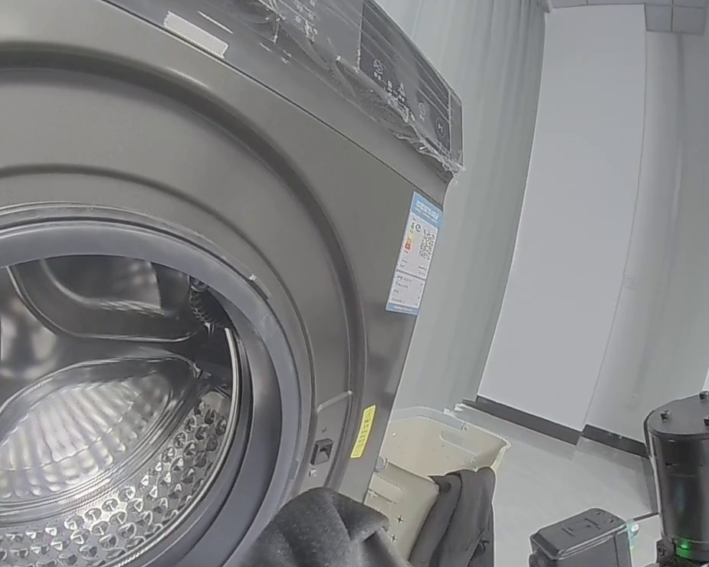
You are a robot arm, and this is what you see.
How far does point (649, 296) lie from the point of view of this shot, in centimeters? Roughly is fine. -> 211 cm
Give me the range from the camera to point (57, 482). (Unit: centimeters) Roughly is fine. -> 38 cm
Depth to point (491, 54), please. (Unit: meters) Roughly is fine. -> 1.77 m
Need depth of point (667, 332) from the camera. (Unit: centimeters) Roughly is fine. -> 204 cm
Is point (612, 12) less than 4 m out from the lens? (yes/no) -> yes
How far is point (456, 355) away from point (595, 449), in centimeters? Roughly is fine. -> 112 cm
